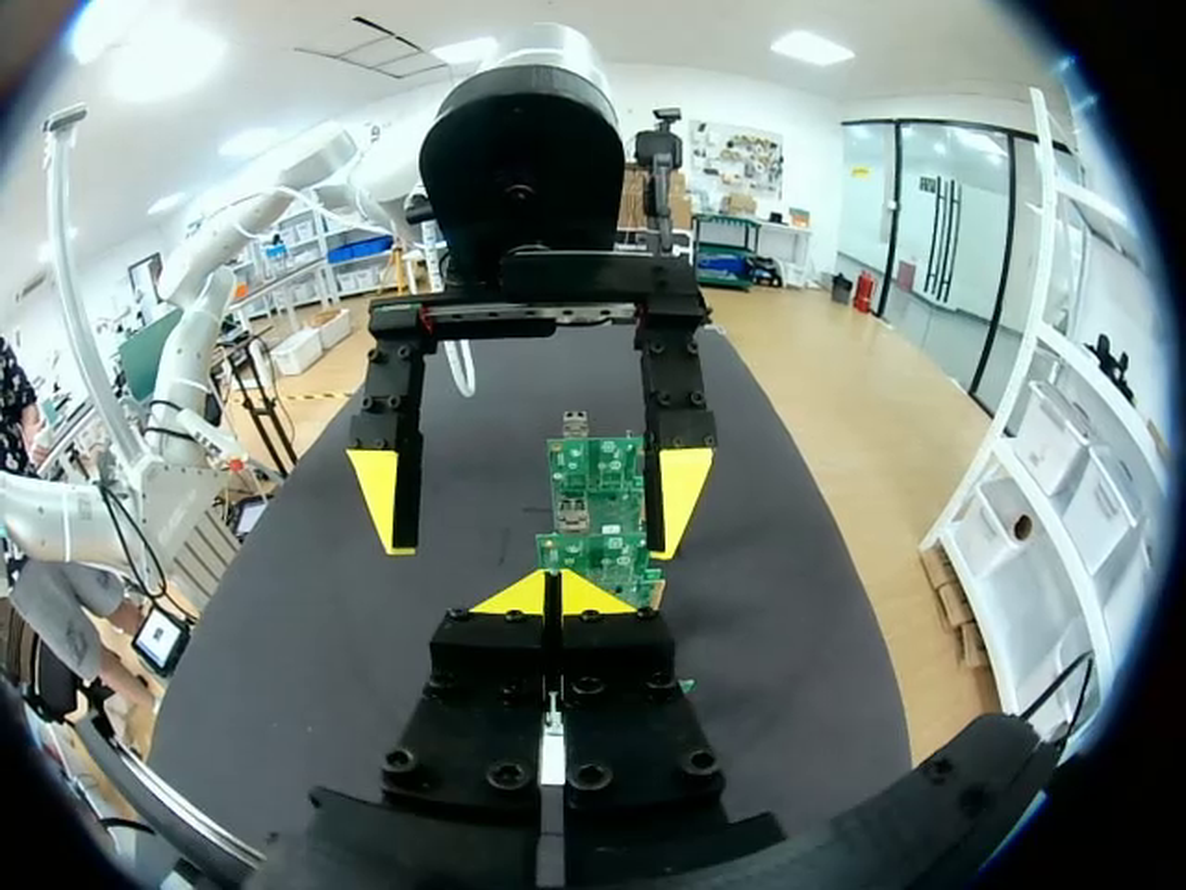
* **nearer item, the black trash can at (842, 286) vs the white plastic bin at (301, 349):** the white plastic bin
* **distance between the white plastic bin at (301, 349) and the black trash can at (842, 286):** 203.3 inches
